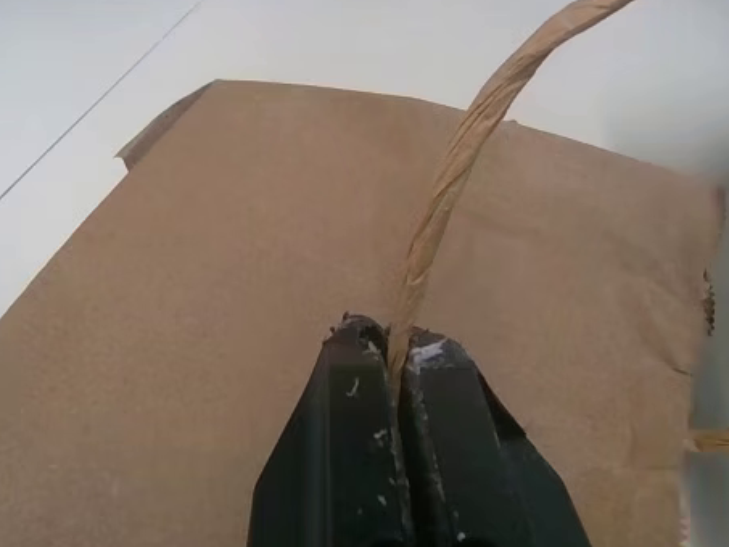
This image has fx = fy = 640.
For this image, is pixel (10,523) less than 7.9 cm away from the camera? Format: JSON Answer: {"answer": false}
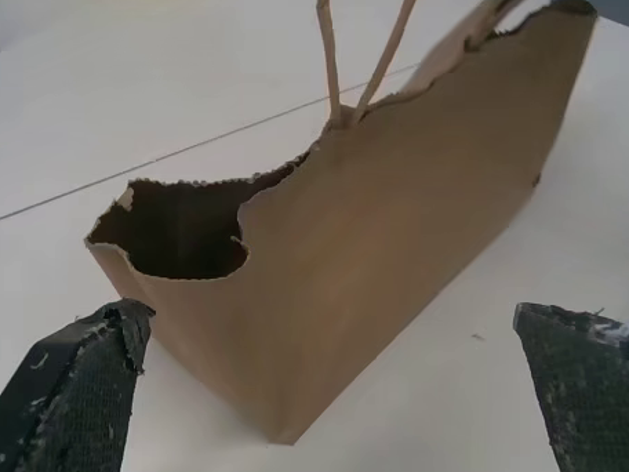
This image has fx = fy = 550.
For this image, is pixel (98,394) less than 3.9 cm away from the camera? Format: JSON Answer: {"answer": false}
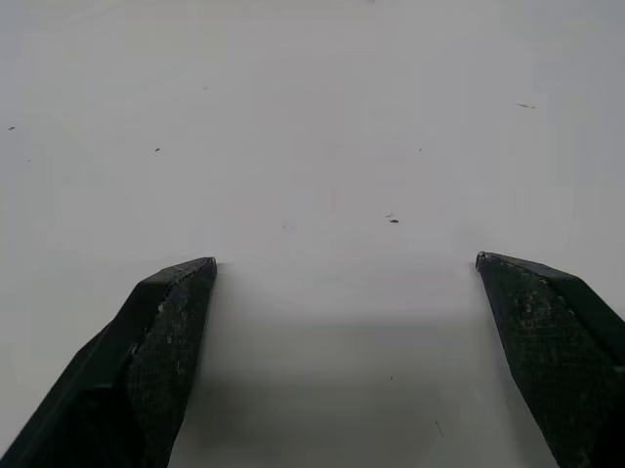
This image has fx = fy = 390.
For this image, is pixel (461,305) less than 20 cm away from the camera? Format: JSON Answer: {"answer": true}
